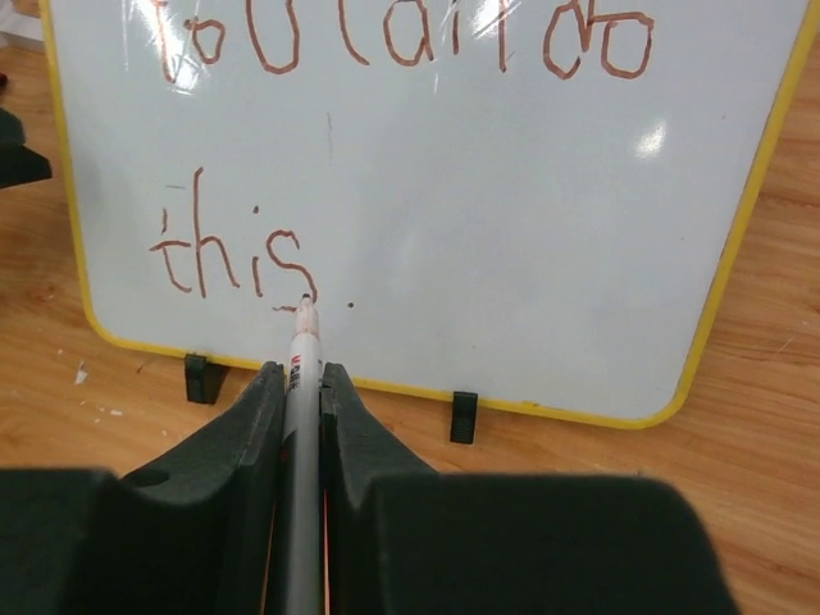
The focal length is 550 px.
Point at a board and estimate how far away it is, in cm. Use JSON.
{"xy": [467, 165], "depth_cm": 26.0}
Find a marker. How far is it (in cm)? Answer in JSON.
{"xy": [297, 586], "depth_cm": 8.6}
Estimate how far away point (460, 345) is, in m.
0.29
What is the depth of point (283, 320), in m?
0.32
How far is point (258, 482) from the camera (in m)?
0.09
